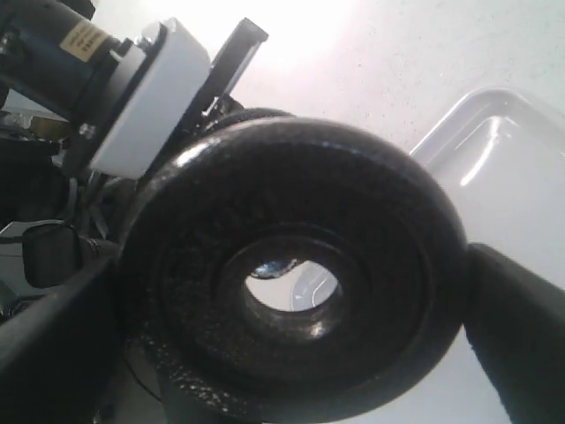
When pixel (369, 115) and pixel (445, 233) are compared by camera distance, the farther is pixel (369, 115).
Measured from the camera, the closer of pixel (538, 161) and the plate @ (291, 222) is the plate @ (291, 222).
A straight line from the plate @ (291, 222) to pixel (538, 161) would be 10.3 inches long.
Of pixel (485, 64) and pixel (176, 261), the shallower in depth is pixel (176, 261).
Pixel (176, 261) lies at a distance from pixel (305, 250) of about 1.2 inches.
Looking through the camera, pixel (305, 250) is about 3.9 inches away.
